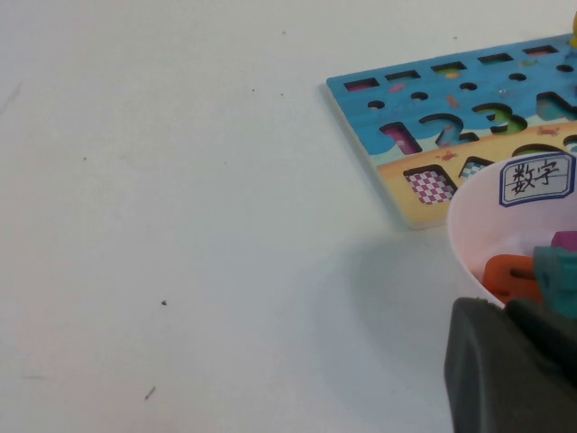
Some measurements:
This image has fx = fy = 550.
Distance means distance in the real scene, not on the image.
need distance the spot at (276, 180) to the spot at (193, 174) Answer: 6.0 centimetres
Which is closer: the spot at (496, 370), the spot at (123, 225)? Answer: The spot at (496, 370)
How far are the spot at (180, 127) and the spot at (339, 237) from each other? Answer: 17.2 centimetres
